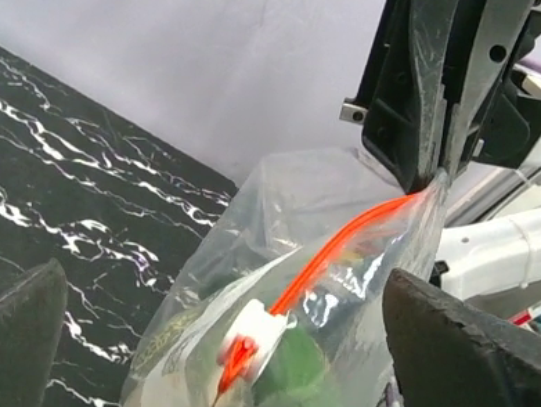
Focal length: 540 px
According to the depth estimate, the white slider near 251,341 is 15.3 cm from the camera.
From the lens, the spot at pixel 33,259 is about 38.3 cm away.
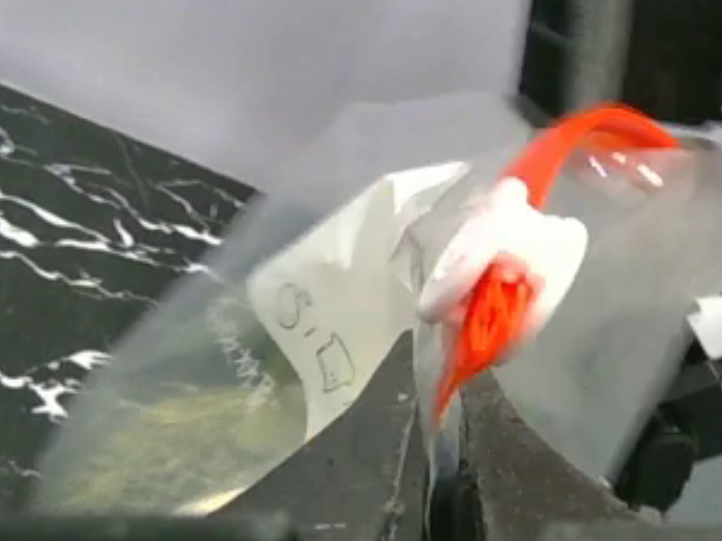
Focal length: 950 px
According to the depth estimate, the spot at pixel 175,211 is 60.6 cm from the camera.
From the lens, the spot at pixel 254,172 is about 69.5 cm away.
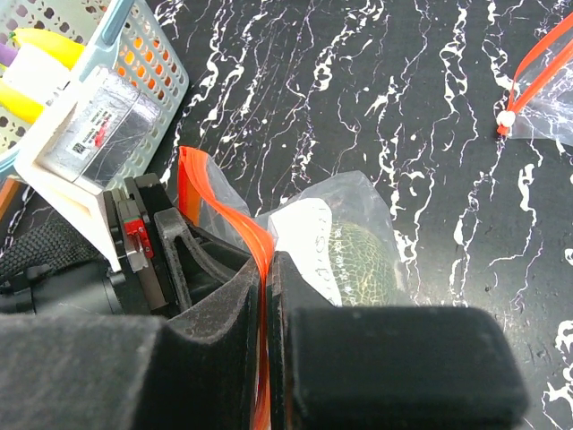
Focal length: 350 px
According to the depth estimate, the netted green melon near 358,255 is 35.8 cm from the camera.
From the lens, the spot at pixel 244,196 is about 43.7 cm away.
